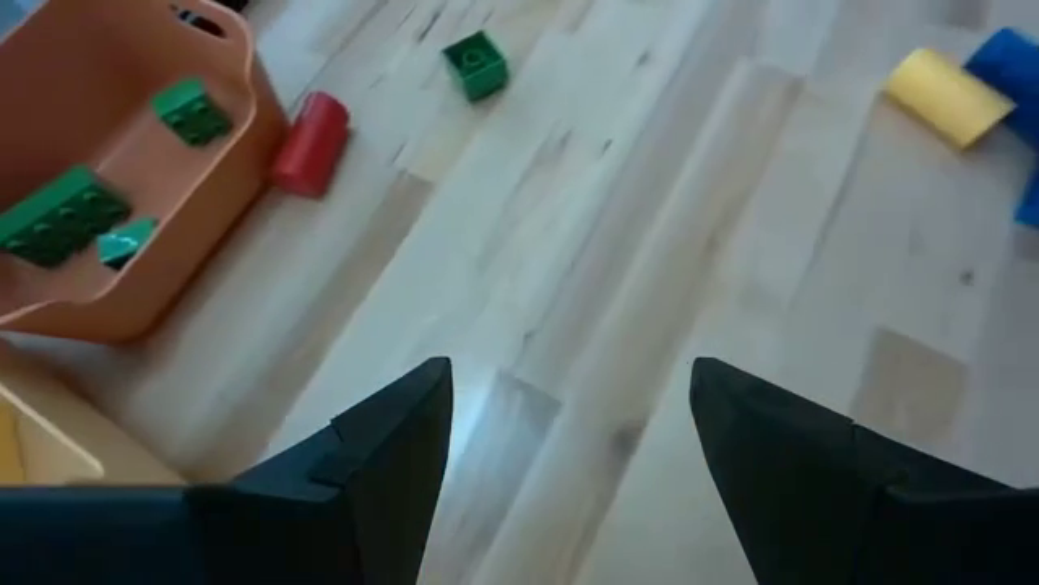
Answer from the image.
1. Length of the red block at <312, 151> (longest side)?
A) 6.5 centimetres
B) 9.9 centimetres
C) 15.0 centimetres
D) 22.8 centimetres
A)
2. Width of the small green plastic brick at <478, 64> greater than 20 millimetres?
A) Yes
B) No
A)
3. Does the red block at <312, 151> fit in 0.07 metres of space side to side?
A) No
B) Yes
B)
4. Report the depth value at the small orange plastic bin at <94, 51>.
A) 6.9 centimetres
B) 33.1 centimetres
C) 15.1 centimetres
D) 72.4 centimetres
B)
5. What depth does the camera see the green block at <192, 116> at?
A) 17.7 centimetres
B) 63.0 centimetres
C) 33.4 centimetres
C)
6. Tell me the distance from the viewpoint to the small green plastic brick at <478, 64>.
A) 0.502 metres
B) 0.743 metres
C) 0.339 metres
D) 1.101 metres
C)
